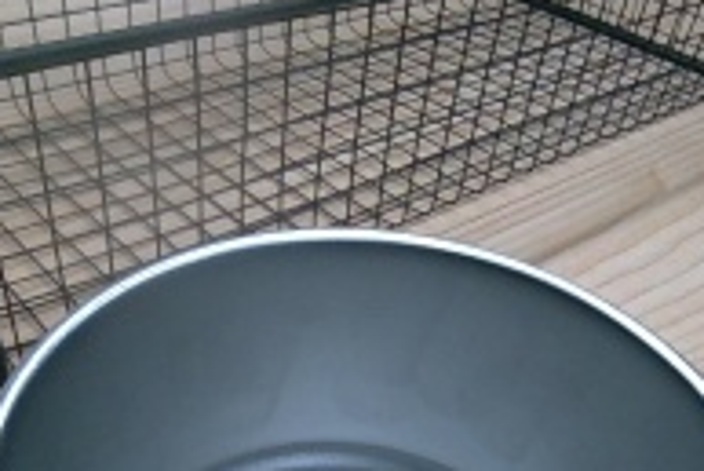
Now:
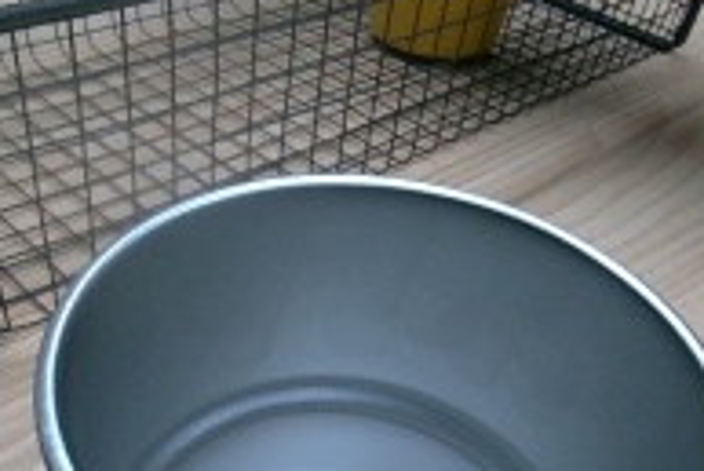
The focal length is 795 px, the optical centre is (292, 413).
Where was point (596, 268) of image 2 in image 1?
[630, 339]
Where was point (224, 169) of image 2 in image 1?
[261, 209]
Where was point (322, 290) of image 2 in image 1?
[327, 351]
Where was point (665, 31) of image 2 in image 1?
out of view
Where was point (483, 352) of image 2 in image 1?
[505, 424]
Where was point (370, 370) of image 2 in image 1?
[382, 438]
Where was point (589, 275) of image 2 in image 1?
[622, 347]
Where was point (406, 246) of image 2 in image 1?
[419, 306]
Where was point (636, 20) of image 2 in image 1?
out of view
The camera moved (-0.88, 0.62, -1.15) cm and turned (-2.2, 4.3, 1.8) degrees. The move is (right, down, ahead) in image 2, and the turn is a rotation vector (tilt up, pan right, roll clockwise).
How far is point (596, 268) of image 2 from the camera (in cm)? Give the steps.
Match in image 1: (630, 339)
Lens distortion: small
Without the rotation = (630, 339) rotated by (2.2, -4.3, -1.8) degrees = (560, 301)
Shift in x = 560 - 596 = -36 px
Pixels from centre = 560 - 292 = 268 px
Depth = (focal length · move right - pixels from centre · move ahead) / shift = (795 · (-0.88) - 268 · (-1.15)) / (-36) = (-699.6 - (-308.2)) / (-36) = -391.4 / (-36) = 10.9 cm
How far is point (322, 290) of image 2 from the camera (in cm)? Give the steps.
Match in image 1: (327, 351)
Lens distortion: small
Without the rotation = (327, 351) rotated by (2.2, -4.3, -1.8) degrees = (265, 320)
Shift in x = 265 - 322 = -57 px
Pixels from centre = 265 - 292 = -27 px
Depth = (focal length · move right - pixels from centre · move ahead) / shift = (795 · (-0.88) - (-27) · (-1.15)) / (-57) = (-699.6 - 31.05) / (-57) = -730.65 / (-57) = 12.8 cm
